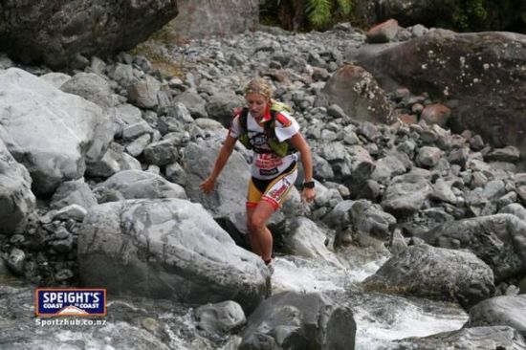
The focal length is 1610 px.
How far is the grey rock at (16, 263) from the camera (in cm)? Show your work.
Edges: (15, 247), (15, 274)
Real size ≈ 21.7 cm
Size in the image = 274 - 247 = 27 px
Distance = focal length × real size / size in the image = 1610 × 21.7 / 27 = 1294.0 cm
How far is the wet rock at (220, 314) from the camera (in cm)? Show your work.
Edges: (197, 321), (245, 313)
Real size ≈ 36.5 cm
Size in the image = √((245 - 197)² + (321 - 313)²) = 49 px
Distance = focal length × real size / size in the image = 1610 × 36.5 / 49 = 1199.3 cm
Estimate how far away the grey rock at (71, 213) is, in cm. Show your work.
Edges: (55, 210), (87, 213)
Real size ≈ 27.1 cm
Size in the image = √((87 - 55)² + (213 - 210)²) = 32 px
Distance = focal length × real size / size in the image = 1610 × 27.1 / 32 = 1363.5 cm
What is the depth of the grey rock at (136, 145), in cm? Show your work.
Edges: (128, 153), (150, 134)
Real size ≈ 34.4 cm
Size in the image = √((150 - 128)² + (153 - 134)²) = 29 px
Distance = focal length × real size / size in the image = 1610 × 34.4 / 29 = 1909.8 cm
